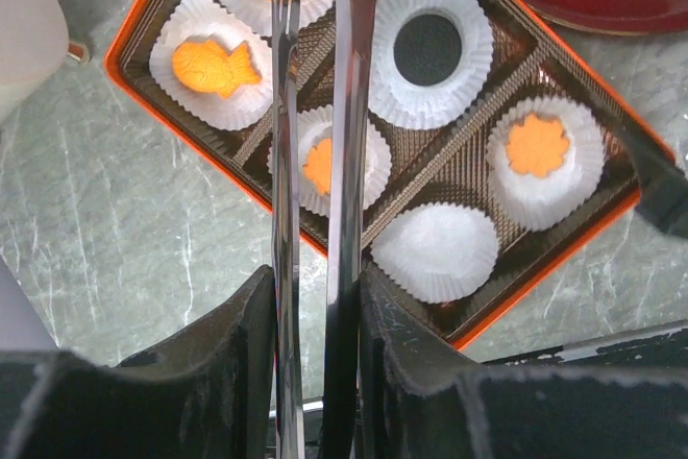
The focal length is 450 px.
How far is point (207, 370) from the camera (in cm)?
6.7
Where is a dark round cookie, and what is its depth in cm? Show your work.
Location: (426, 41)
Edge pixels: (427, 14), (427, 86)
Apparent size = 86 - 14 = 72 px
Actual size ≈ 4.6 cm
Depth = focal length · actual size / apparent size = 450 · 4.6 / 72 = 28.8 cm
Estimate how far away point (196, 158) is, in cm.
37.0
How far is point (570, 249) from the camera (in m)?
0.304
